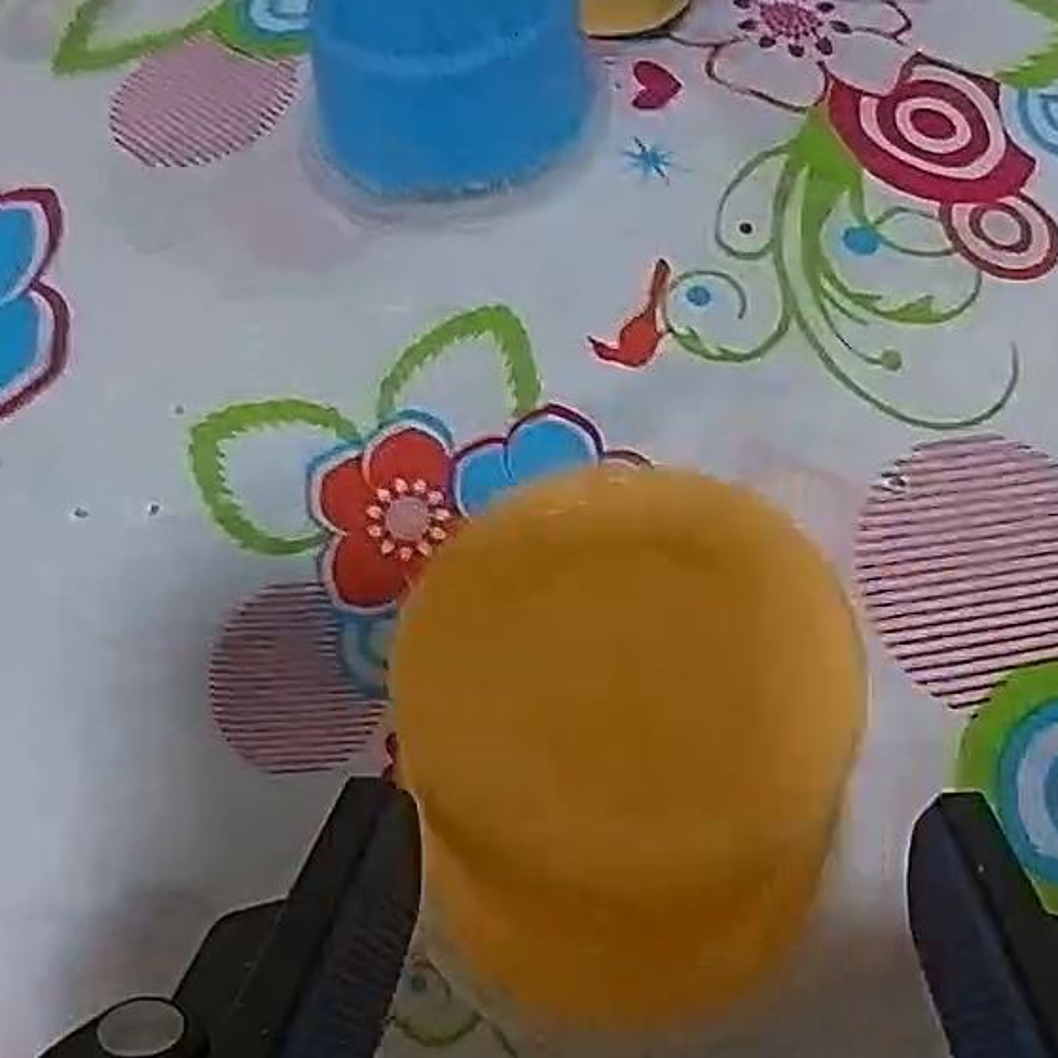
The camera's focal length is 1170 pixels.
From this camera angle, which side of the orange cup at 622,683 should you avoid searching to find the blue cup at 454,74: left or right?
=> right
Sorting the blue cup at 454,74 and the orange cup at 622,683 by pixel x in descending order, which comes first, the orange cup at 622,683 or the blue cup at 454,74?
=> the orange cup
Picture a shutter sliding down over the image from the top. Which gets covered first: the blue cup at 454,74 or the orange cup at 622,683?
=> the blue cup
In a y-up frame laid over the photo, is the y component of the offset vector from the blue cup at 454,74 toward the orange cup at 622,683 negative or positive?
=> negative
